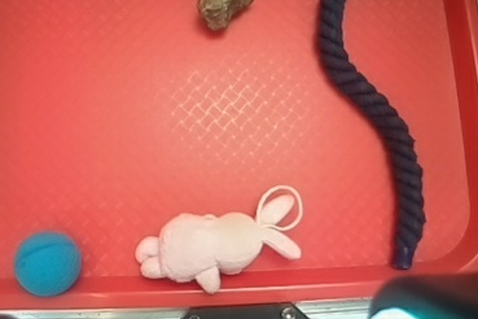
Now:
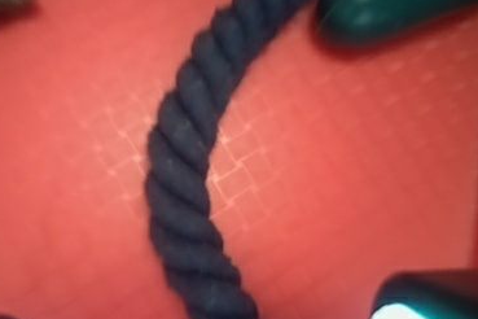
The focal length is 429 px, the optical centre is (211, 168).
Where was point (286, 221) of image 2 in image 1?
[373, 61]
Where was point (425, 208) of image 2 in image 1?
[427, 43]
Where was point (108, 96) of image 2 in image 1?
[291, 32]
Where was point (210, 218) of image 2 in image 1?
[349, 61]
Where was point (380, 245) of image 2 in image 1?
[412, 62]
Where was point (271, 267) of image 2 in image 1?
[372, 80]
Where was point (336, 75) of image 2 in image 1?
[376, 0]
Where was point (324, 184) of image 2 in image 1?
[383, 44]
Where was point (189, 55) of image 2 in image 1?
[316, 7]
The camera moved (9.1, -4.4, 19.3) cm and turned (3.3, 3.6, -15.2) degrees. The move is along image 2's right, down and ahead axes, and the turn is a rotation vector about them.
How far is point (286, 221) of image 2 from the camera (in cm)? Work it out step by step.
Match in image 1: (373, 61)
Lens distortion: small
With the camera's turn undone = (373, 61) rotated by (-3.3, -3.6, 15.2) degrees = (360, 130)
Parallax in y = 130 - 221 = -91 px
Pixels from centre = 130 - 168 = -38 px
Depth = (focal length × move down - pixels from centre × move ahead) / parallax = (429 × (-4.4) - (-38) × 19.3) / (-91) = (-1887.6 - (-733.4)) / (-91) = -1154.2 / (-91) = 12.7 cm
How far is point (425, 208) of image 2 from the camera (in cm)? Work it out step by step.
Match in image 1: (427, 43)
Lens distortion: too large to triangulate
Depth ≈ 13.2 cm
